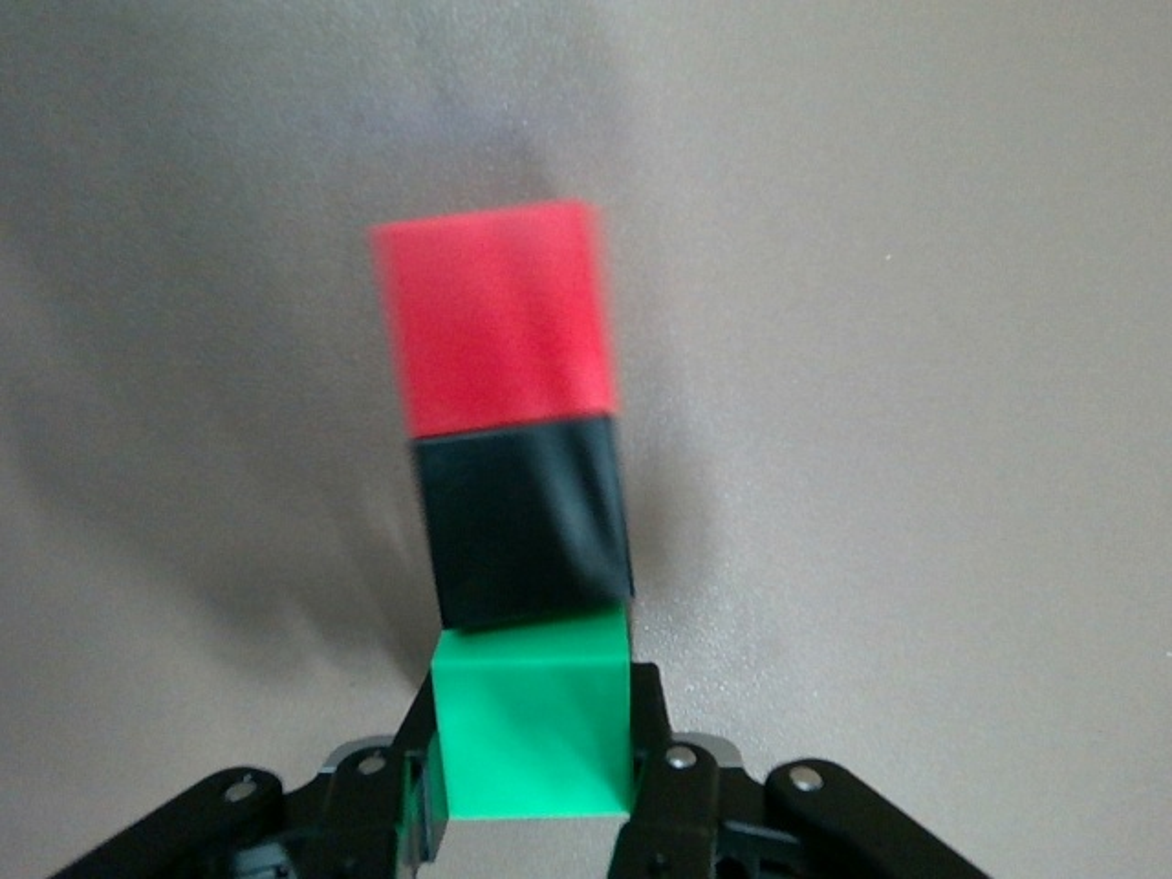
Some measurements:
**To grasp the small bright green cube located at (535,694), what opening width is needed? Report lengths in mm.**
33

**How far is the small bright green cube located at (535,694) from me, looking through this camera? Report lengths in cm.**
12.1

